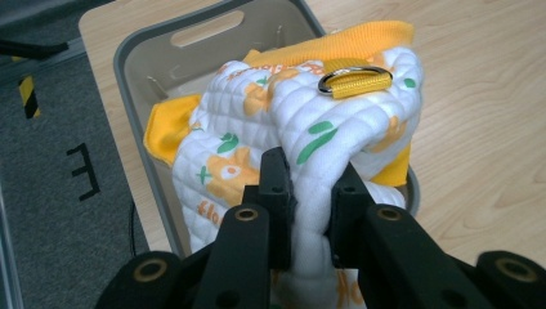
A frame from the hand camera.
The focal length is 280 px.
From this vantage point, how far off is point (178,222) (centimetres)? Roughly is fine. -> 23
Work out which of point (148,63) and point (63,259) is closer to the camera. -> point (148,63)
Estimate how far from the lens point (294,178) is. Report lengths in centimetres. Roughly is fine. -> 9
Based on this photo, what's the distance between point (63,259) and point (303,119) (centimetres)? Roughly is fine. -> 107
Depth estimate for point (441,156), please. Report lengths in centimetres. Roughly is fine. -> 31
Less than 6 centimeters from the camera: is that where point (277,147) is? True or false? -> False.
